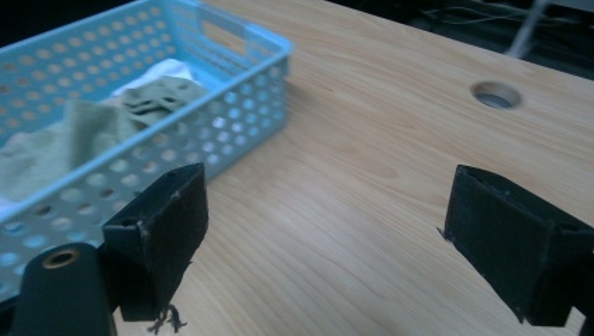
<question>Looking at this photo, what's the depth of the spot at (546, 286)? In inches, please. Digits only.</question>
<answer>2.5</answer>
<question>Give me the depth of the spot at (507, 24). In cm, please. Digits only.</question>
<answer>170.5</answer>
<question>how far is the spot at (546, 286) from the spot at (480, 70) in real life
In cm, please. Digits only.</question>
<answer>36.3</answer>
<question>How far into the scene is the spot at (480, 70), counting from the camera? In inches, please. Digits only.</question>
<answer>14.0</answer>
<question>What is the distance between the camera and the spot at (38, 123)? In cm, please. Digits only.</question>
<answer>31.5</answer>
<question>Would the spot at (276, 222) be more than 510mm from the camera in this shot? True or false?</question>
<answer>false</answer>
